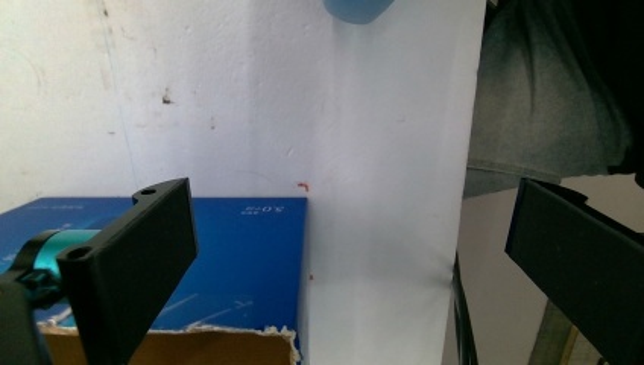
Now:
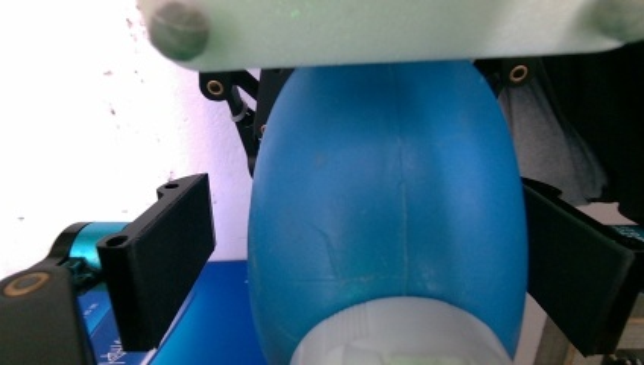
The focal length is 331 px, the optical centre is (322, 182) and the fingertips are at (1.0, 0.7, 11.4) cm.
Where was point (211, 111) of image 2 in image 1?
[217, 19]
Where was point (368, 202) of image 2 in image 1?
out of view
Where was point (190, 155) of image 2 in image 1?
[189, 70]
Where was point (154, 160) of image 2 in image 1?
[148, 72]
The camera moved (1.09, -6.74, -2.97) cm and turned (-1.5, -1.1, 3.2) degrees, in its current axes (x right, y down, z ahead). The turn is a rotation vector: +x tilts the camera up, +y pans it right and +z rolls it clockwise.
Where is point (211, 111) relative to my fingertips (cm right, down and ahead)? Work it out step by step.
Match in image 1: (217, 19)
Lens distortion: small
Corrected for the turn = (217, 19) rotated by (1.5, 1.1, -3.2) degrees = (213, 15)
Shift in y = 15 - 111 = -96 px
Pixels from centre = 15 - 182 = -167 px
Depth = (focal length * move down - pixels from centre * move ahead) / shift = (331 * (-6.74) - (-167) * (-2.97)) / (-96) = (-2230.94 - 495.99) / (-96) = -2726.93 / (-96) = 28.4 cm
Right of the camera = (x - centre x) * depth / focal length = (211 - 322) * 28.4 / 331 = -9.5 cm
Down from the camera = (y - centre y) * depth / focal length = (111 - 182) * 28.4 / 331 = -6.1 cm
Offset = (right, down, depth) - fingertips = (-9.5, -6.1, 28.4) - (1.0, 0.7, 11.4) = (-10.5, -6.8, 17.0) cm
Would closing now pinch that exact spot? no
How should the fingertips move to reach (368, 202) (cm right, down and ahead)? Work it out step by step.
Match in image 1: out of view, so can't triangulate
Depth: about 5.6 cm
Right of the camera = (x - centre x) * depth / focal length = (368 - 322) * 5.6 / 331 = 0.8 cm
Down from the camera = (y - centre y) * depth / focal length = (202 - 182) * 5.6 / 331 = 0.3 cm
Offset = (right, down, depth) - fingertips = (0.8, 0.3, 5.6) - (1.0, 0.7, 11.4) = (-0.2, -0.4, -5.8) cm
Would closing now pinch that exact spot? no
